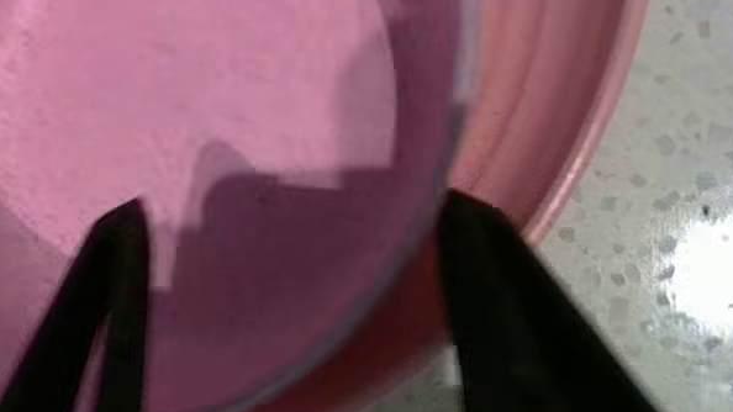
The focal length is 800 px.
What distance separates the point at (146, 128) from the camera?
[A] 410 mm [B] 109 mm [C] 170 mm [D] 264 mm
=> C
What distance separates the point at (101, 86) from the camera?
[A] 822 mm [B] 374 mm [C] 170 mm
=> C
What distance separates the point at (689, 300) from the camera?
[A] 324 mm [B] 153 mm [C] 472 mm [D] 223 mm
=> B
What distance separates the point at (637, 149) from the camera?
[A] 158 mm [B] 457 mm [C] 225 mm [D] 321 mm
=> A
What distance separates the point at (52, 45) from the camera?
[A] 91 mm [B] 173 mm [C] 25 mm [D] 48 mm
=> B
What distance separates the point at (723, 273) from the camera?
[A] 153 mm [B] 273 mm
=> A
